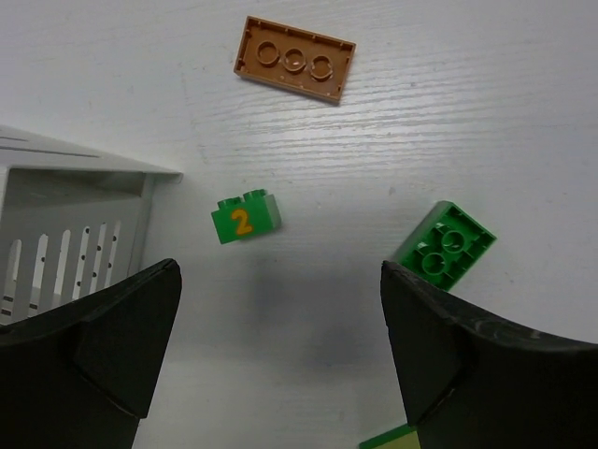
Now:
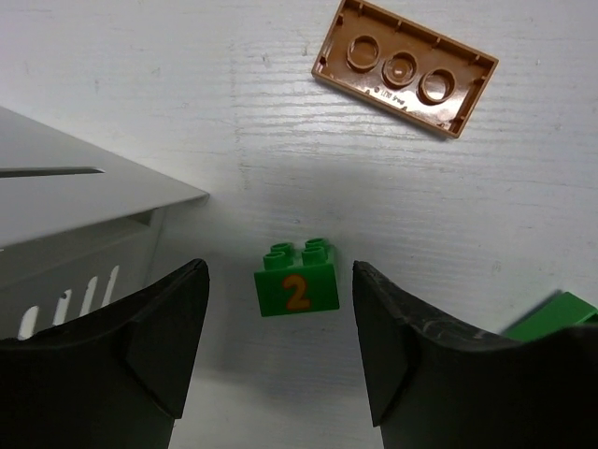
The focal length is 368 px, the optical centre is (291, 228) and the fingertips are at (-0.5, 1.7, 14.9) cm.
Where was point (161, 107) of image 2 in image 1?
[137, 113]
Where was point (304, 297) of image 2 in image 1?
[247, 225]
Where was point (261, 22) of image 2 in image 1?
[198, 44]
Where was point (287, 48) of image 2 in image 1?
[218, 59]
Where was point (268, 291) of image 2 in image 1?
[222, 223]
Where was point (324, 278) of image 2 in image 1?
[260, 208]
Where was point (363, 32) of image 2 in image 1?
[264, 39]
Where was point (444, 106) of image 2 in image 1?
[329, 81]
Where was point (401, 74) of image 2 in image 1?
[297, 64]
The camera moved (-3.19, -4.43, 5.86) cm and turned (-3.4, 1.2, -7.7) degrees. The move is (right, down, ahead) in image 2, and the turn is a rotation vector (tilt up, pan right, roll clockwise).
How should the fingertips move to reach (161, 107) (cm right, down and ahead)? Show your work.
In image 1: (137, 113)
Lens distortion: small
With the camera's turn undone = (137, 113) rotated by (3.4, -1.2, 7.7) degrees = (143, 67)
Disparity in y = 67 - 107 = -40 px
Pixels from centre = 67 - 228 = -161 px
Depth = (focal length · move down - pixels from centre · move ahead) / disparity = (368 · (-4.43) - (-161) · 5.86) / (-40) = (-1630.24 - (-943.46)) / (-40) = -686.78 / (-40) = 17.2 cm
Right of the camera = (x - centre x) · depth / focal length = (161 - 291) · 17.2 / 368 = -6.1 cm
Down from the camera = (y - centre y) · depth / focal length = (107 - 228) · 17.2 / 368 = -5.7 cm
From the fingertips = (right, down, depth) - fingertips = (-6.1, -5.7, 17.2) - (-0.5, 1.7, 14.9) = (-5.6, -7.4, 2.3) cm
Between the fingers? no
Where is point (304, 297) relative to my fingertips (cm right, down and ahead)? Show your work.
In image 1: (247, 225)
Lens distortion: small
With the camera's turn undone = (247, 225) rotated by (3.4, -1.2, 7.7) degrees = (241, 197)
Disparity in y = 197 - 297 = -100 px
Pixels from centre = 197 - 228 = -31 px
Depth = (focal length · move down - pixels from centre · move ahead) / disparity = (368 · (-4.43) - (-31) · 5.86) / (-100) = (-1630.24 - (-181.66)) / (-100) = -1448.58 / (-100) = 14.5 cm
Right of the camera = (x - centre x) · depth / focal length = (304 - 291) · 14.5 / 368 = 0.5 cm
Down from the camera = (y - centre y) · depth / focal length = (297 - 228) · 14.5 / 368 = 2.7 cm
From the fingertips = (right, down, depth) - fingertips = (0.5, 2.7, 14.5) - (-0.5, 1.7, 14.9) = (1.0, 1.0, -0.4) cm
Between the fingers? yes
